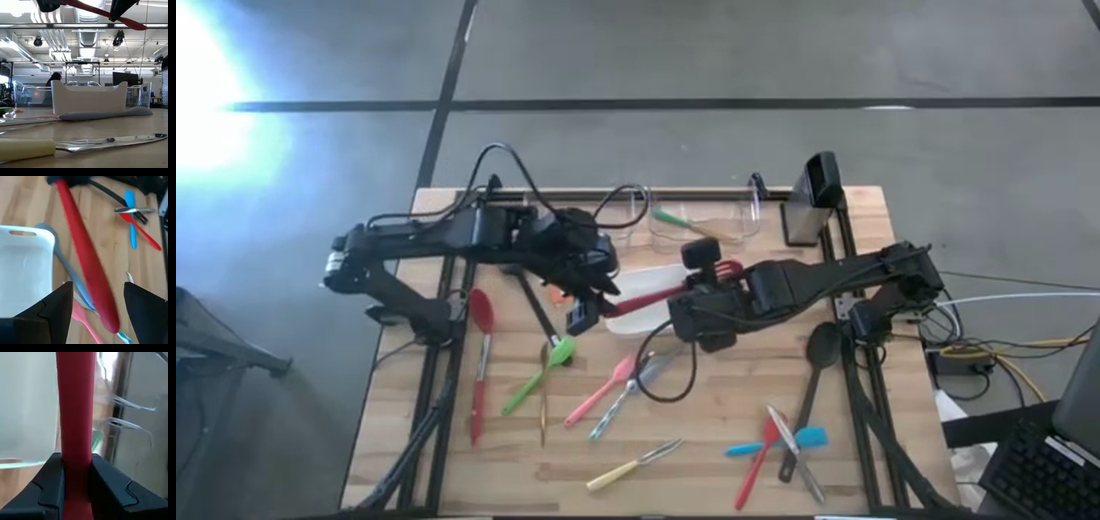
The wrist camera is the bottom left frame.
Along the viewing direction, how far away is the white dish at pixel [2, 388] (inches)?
It's 12.8 in away.

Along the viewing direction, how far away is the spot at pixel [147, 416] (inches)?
It's 90.8 in away.

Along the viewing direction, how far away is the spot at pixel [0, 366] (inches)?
It's 12.6 in away.

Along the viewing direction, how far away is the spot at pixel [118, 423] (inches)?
It's 20.7 in away.

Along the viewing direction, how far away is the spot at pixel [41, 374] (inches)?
It's 13.0 in away.

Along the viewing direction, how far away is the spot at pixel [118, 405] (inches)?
It's 20.8 in away.

